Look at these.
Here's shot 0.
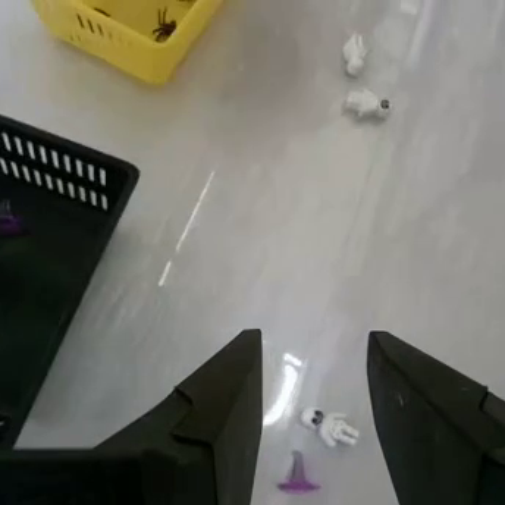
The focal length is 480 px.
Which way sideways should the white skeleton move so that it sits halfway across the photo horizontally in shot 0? left
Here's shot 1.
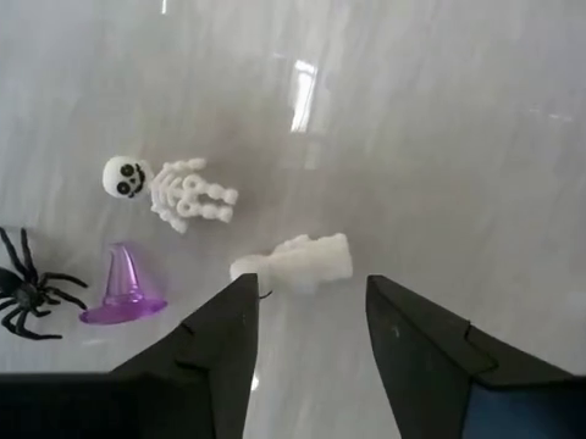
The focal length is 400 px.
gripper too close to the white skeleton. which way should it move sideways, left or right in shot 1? right
